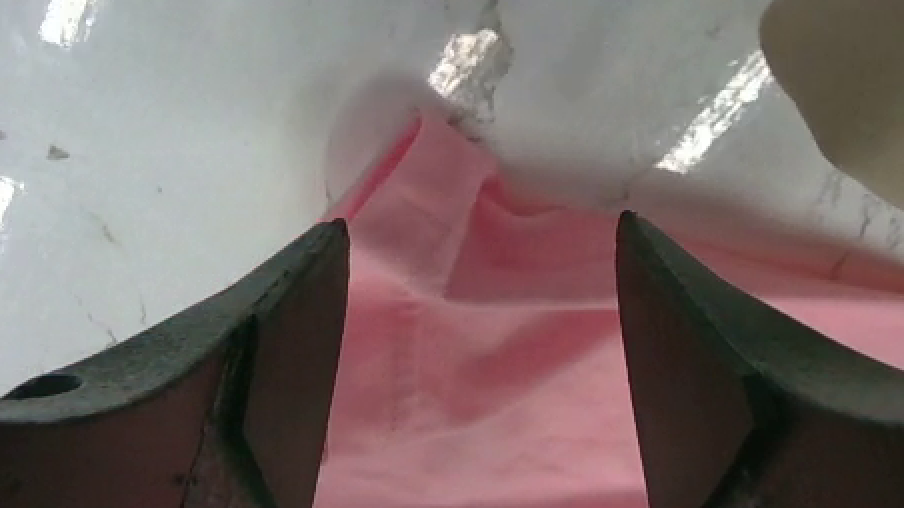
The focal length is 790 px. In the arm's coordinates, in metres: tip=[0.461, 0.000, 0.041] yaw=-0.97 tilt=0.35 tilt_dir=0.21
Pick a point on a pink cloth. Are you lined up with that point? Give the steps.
Pink cloth: pixel (483, 497)
Where the gripper would land: (468, 188)
Error right in the picture ≈ 0.004 m
Error up in the picture ≈ -0.132 m
Picture right, in the arm's axes = (cos(yaw), sin(yaw)) = (cos(-0.97), sin(-0.97)) = (0.565, -0.825)
Picture up, in the arm's axes = (-sin(yaw), cos(yaw)) = (0.825, 0.565)
Move = error right * picture right + error up * picture up = 0.004 * (0.565, -0.825) + (-0.132) * (0.825, 0.565) = (-0.107, -0.078) m
Target = tip + move = (0.461, 0.000) + (-0.107, -0.078) = (0.354, -0.078) m
Length of the move = sqrt((-0.107)^2 + (-0.078)^2) = 0.132 m
Lined up (within 0.02 m)? 0.132 >= 0.02, so no
